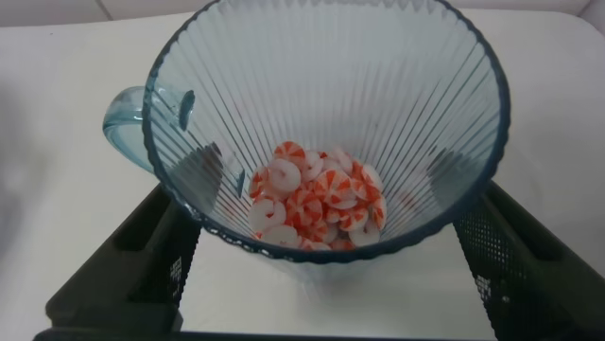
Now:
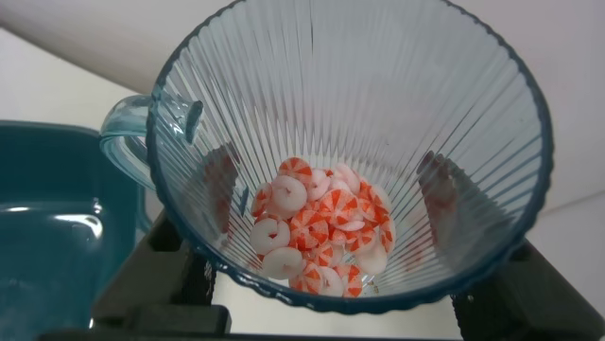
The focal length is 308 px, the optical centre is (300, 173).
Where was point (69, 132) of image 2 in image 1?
out of view
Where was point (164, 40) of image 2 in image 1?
out of view
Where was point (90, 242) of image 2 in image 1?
out of view
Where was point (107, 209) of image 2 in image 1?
out of view
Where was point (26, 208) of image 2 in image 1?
out of view
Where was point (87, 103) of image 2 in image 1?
out of view
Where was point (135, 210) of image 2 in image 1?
out of view
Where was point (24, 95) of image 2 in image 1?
out of view
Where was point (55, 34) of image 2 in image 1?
out of view
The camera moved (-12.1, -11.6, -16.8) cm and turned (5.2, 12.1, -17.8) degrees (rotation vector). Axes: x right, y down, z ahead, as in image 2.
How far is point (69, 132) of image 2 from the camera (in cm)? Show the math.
In image 1: out of view, so can't triangulate
Depth by eye ≈ 24.6 cm
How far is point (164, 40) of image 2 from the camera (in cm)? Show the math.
In image 1: out of view, so can't triangulate
Depth by eye ≈ 36.2 cm
